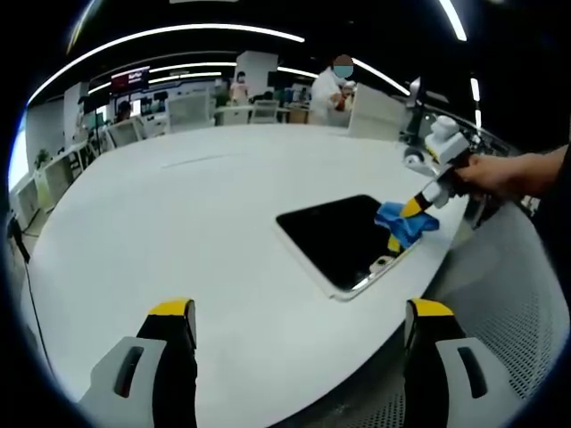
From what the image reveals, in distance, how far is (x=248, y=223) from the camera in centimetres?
28.4

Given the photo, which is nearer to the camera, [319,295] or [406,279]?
[319,295]

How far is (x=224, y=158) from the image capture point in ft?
1.70

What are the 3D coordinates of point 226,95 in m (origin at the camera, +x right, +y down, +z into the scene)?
(-1.267, -2.234, 2.791)

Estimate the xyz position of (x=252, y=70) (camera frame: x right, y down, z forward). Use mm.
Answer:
(-1333, -4533, 4454)

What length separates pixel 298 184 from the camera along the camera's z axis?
417 millimetres

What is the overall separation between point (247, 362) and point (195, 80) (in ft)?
21.62

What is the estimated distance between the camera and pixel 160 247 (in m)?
0.21

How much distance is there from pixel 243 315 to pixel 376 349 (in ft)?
0.46

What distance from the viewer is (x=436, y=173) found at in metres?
0.70

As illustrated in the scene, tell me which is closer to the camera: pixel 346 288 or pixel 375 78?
pixel 346 288

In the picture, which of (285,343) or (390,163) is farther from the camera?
(390,163)

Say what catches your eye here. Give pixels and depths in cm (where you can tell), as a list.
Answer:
- person (332, 89): 140.0 cm
- blue cleaning cloth (403, 223): 30.4 cm
- white table (178, 205): 30.0 cm
- dark rectangular mirror (339, 236)

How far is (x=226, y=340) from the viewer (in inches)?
5.49

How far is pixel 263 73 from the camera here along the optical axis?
4.59m

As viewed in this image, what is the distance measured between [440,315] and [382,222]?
26.9 centimetres

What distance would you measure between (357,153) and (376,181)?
0.979 feet

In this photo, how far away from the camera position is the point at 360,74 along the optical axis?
4.19 m
